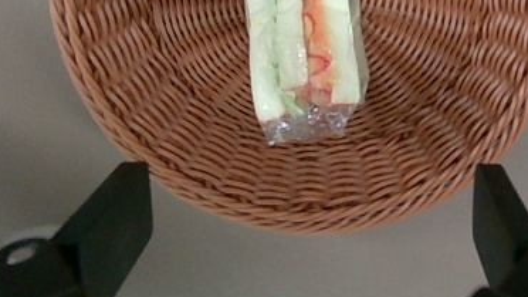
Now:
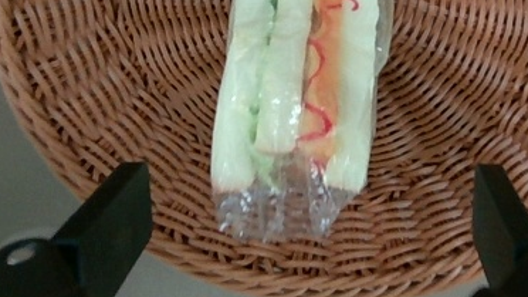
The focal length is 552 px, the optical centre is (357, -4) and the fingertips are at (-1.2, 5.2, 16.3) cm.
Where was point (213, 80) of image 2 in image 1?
[244, 75]
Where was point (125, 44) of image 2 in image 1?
[171, 65]
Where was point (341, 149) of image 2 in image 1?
[339, 76]
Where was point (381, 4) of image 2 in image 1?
out of view
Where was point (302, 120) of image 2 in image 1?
[309, 64]
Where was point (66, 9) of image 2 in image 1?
[123, 46]
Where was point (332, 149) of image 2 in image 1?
[333, 77]
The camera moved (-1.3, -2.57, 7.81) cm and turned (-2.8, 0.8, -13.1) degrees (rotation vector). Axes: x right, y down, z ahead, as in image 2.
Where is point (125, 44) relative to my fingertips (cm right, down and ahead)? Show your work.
Same point in image 1: (171, 65)
Lens distortion: small
Without the rotation = (171, 65) rotated by (2.8, -0.8, 13.1) degrees = (155, -7)
Disparity in y = -7 - 44 = -51 px
Pixels from centre = -7 - (-4) = -3 px
Depth = (focal length · move down - pixels from centre · move ahead) / disparity = (552 · (-2.57) - (-3) · 7.81) / (-51) = (-1418.64 - (-23.43)) / (-51) = -1395.21 / (-51) = 27.4 cm
Right of the camera = (x - centre x) · depth / focal length = (125 - 357) · 27.4 / 552 = -11.5 cm
Down from the camera = (y - centre y) · depth / focal length = (44 - (-4)) · 27.4 / 552 = 2.4 cm
Offset = (right, down, depth) - fingertips = (-11.5, 2.4, 27.4) - (-1.2, 5.2, 16.3) = (-10.3, -2.8, 11.1) cm
Would the fingertips close on that exact spot? no
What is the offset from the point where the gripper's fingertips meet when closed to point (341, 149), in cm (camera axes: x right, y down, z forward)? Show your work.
Same point in image 1: (339, 76)
Lens distortion: small
Without the rotation = (339, 76) rotated by (2.8, -0.8, 13.1) degrees = (317, 42)
Disparity in y = 42 - 149 = -107 px
Pixels from centre = 42 - (-4) = 46 px
Depth = (focal length · move down - pixels from centre · move ahead) / disparity = (552 · (-2.57) - 46 · 7.81) / (-107) = (-1418.64 - 359.26) / (-107) = -1777.9 / (-107) = 16.6 cm
Right of the camera = (x - centre x) · depth / focal length = (341 - 357) · 16.6 / 552 = -0.5 cm
Down from the camera = (y - centre y) · depth / focal length = (149 - (-4)) · 16.6 / 552 = 4.6 cm
Offset = (right, down, depth) - fingertips = (-0.5, 4.6, 16.6) - (-1.2, 5.2, 16.3) = (0.7, -0.6, 0.3) cm
Would the fingertips close on that exact spot? yes
